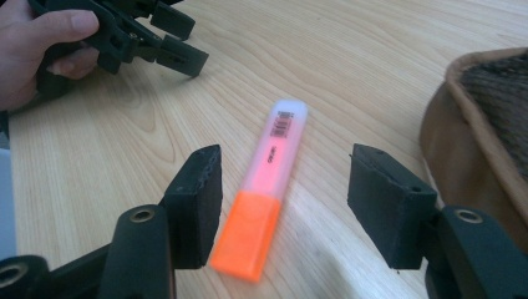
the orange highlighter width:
2.3 cm
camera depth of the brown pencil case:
11.9 cm
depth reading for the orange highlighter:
13.0 cm
